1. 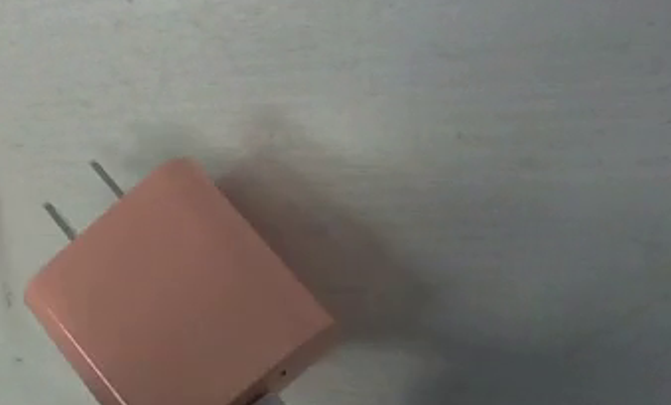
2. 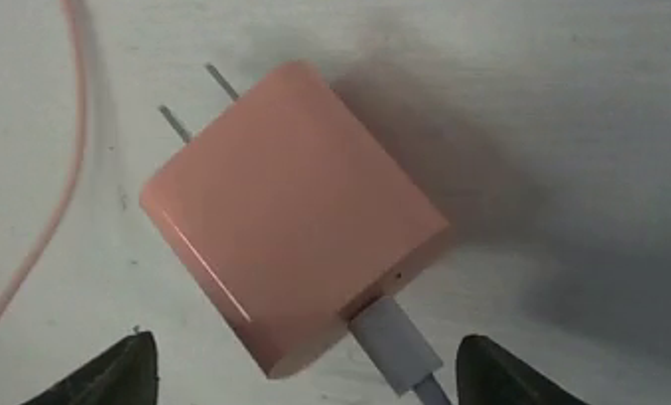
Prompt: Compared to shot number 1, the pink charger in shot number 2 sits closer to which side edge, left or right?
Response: right

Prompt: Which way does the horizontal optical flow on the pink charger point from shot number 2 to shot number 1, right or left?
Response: left

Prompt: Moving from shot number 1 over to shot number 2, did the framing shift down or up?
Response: down

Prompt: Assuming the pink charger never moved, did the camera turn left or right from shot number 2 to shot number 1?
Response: right

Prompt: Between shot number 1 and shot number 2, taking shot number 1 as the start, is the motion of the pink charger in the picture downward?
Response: no

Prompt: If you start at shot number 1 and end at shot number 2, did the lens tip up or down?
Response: down

